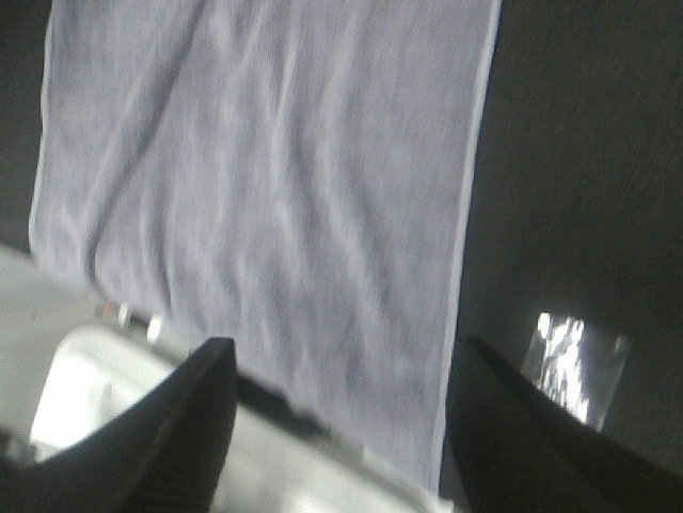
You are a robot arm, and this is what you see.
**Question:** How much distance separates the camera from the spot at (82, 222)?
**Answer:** 342 millimeters

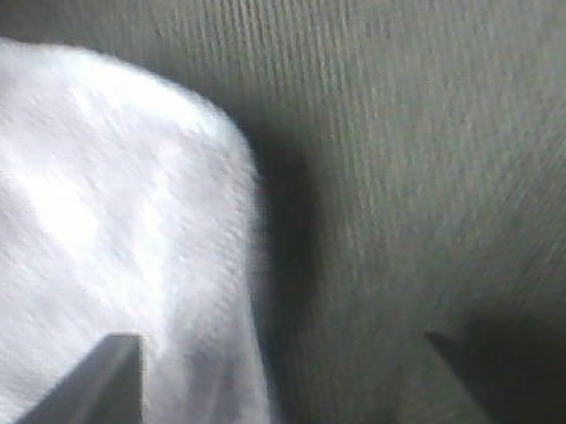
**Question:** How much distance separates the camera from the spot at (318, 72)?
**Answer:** 141 millimeters

